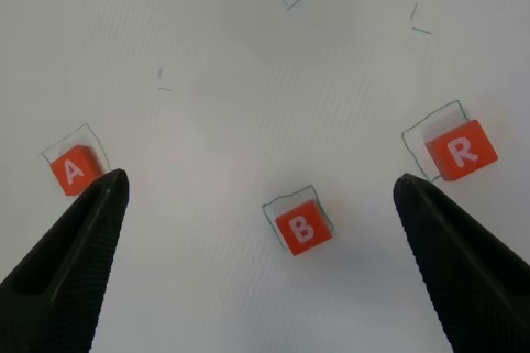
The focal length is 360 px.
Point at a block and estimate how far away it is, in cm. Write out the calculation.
Position in the image: (461, 150)
Edges: (451, 131), (472, 172)
Size in pixels = sqrt((472 - 451)**2 + (172 - 131)**2) = 46 px
True size ~ 2.9 cm
Distance = focal length * true size / size in pixels = 360 * 2.9 / 46 = 22.7 cm
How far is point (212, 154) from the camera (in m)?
0.27
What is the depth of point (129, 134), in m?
0.28
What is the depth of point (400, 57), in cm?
24.1
